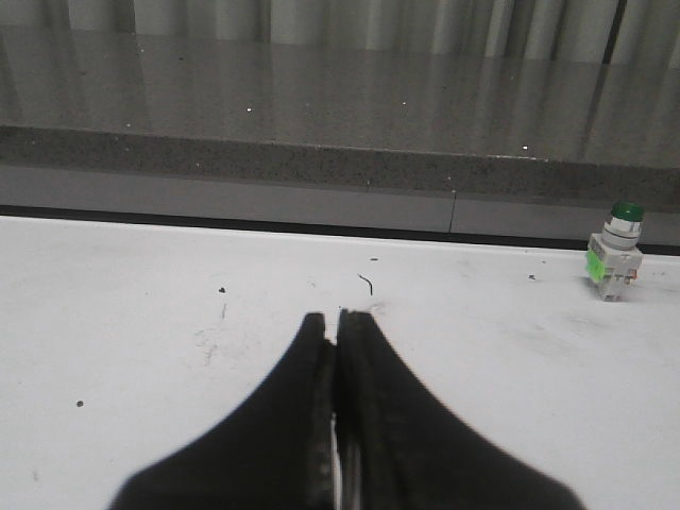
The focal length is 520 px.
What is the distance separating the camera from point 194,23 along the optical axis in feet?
3.52

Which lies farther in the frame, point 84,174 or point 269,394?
point 84,174

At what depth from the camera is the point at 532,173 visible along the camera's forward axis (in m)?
0.50

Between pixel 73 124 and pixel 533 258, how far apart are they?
1.526 ft

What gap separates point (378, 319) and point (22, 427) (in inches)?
9.64

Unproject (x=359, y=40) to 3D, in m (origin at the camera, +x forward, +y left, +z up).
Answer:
(1.076, -0.039, 0.392)

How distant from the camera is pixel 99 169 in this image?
0.51m

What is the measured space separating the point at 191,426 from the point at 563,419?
229 millimetres

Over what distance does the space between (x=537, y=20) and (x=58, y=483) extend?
108.0 centimetres

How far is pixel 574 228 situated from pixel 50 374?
475 mm

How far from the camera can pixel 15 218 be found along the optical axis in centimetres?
53.1

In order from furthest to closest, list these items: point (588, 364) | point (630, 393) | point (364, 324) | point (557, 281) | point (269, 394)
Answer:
1. point (557, 281)
2. point (588, 364)
3. point (630, 393)
4. point (364, 324)
5. point (269, 394)

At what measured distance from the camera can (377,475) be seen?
0.07 m

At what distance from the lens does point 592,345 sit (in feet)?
1.30

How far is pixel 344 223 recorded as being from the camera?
0.54 metres

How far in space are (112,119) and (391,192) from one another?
292 millimetres

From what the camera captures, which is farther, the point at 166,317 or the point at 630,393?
the point at 166,317

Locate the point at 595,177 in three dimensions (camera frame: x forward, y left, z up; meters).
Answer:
(0.494, -0.240, 0.050)

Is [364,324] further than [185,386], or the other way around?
[185,386]

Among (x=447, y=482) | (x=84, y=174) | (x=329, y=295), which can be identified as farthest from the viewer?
(x=84, y=174)

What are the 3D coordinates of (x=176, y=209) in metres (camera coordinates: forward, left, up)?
(0.537, 0.169, 0.022)

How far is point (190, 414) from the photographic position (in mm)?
316

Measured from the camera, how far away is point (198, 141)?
0.49m
